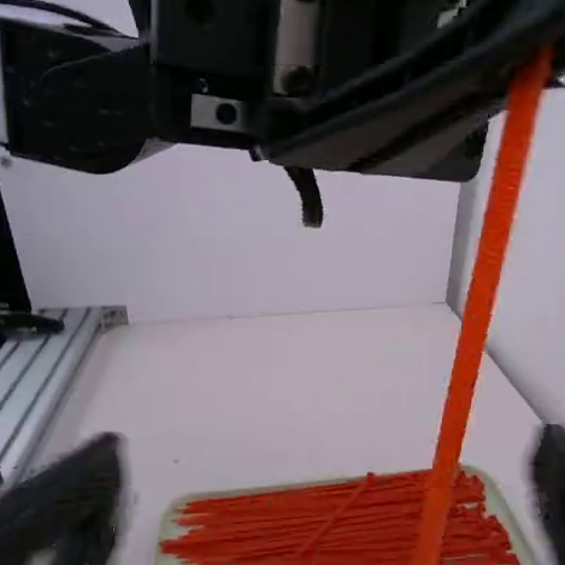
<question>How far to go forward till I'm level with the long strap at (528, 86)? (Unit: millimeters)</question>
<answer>about 7 millimeters</answer>
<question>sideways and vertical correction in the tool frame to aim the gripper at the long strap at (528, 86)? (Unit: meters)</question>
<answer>0.030 meters to the right, then 0.068 meters up</answer>
